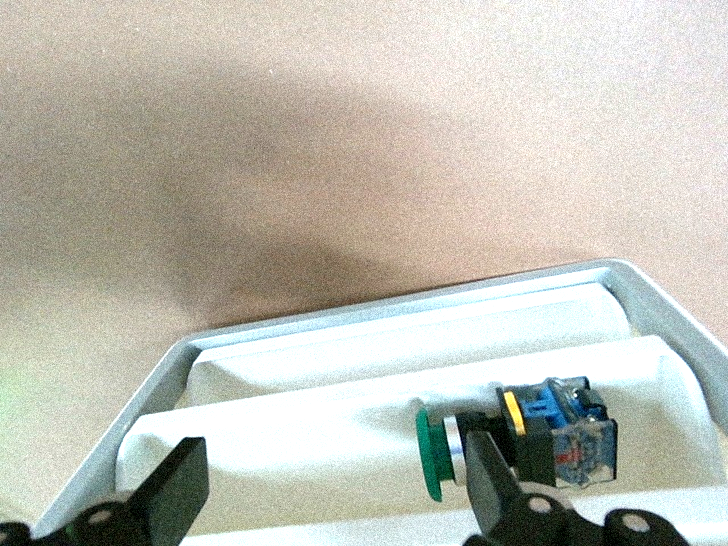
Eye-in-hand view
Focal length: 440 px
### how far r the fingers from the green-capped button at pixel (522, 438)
69 millimetres.

